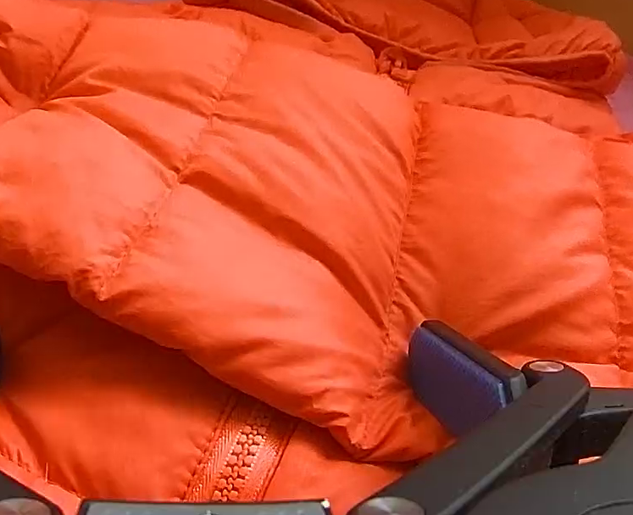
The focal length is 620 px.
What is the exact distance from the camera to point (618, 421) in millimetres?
88

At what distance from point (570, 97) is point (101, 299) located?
0.229 meters

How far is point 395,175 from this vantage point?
0.187 m

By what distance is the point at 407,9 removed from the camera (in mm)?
327

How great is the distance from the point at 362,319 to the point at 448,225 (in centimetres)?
4.3

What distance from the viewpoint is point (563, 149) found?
20.3 cm

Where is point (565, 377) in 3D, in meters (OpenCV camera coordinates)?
(0.039, 0.019, 0.094)

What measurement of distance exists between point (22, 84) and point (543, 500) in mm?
191

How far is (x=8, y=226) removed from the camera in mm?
135

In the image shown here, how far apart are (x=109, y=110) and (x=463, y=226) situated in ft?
0.345

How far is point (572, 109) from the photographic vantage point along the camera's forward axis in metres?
0.256

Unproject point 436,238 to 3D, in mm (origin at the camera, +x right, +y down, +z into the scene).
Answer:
(34, -5, 176)

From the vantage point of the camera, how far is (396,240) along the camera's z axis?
0.175 metres

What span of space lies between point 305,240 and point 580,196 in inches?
3.61

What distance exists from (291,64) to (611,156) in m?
0.115

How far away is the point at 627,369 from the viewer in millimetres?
156

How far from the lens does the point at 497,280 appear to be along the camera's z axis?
167mm

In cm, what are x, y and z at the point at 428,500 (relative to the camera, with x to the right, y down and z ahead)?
(1.3, 2.7, 6.7)
